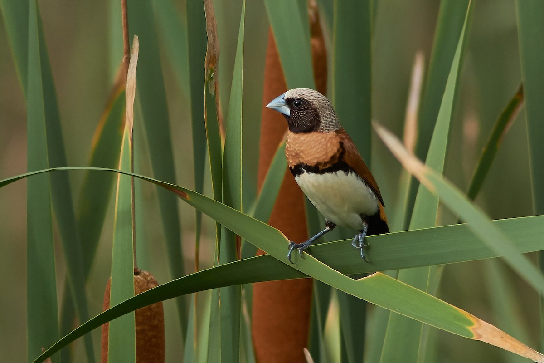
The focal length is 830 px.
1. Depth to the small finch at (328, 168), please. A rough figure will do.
0.44 m
